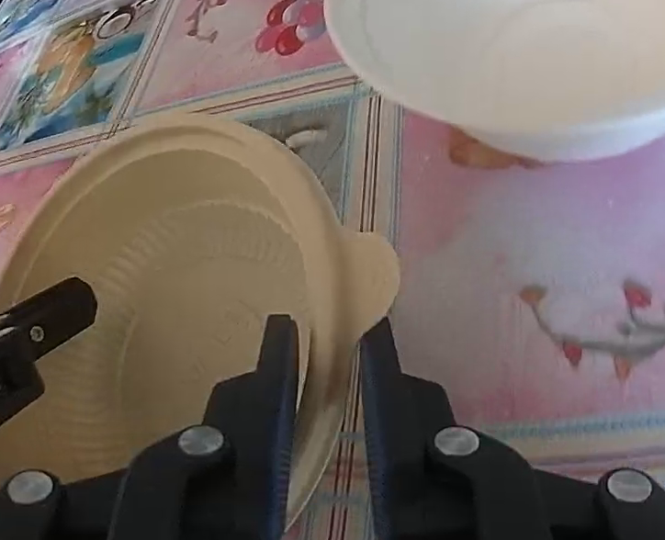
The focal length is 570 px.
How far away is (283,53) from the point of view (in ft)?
0.822

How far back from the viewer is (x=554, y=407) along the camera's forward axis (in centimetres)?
14.5

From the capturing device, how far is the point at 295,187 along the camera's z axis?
13.9 centimetres

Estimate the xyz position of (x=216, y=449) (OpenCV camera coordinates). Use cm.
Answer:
(-1.7, 2.7, 7.9)

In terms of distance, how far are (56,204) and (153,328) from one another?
5.6 centimetres

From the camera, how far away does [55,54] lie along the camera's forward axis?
0.357 m

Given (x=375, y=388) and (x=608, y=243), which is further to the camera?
(x=608, y=243)

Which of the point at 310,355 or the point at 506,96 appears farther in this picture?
the point at 506,96

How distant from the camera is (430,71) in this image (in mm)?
192

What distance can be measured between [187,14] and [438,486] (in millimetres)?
307

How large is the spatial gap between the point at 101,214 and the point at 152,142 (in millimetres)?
34

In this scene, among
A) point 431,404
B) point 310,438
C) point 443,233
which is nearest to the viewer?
point 431,404

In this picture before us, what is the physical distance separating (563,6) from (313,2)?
0.411ft

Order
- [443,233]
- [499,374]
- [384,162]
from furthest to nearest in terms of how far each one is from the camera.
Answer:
[384,162]
[443,233]
[499,374]

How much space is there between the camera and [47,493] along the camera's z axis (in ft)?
0.225

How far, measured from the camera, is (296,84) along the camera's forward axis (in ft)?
0.779

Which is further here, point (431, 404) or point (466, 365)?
point (466, 365)

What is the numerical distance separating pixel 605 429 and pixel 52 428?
0.173 m

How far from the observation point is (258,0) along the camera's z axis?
0.280 meters

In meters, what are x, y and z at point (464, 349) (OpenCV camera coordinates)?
(0.038, 0.024, 0.162)

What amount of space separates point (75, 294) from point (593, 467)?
168 mm

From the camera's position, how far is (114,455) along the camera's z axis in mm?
179

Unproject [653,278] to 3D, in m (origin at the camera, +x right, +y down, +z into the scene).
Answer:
(0.093, 0.005, 0.147)
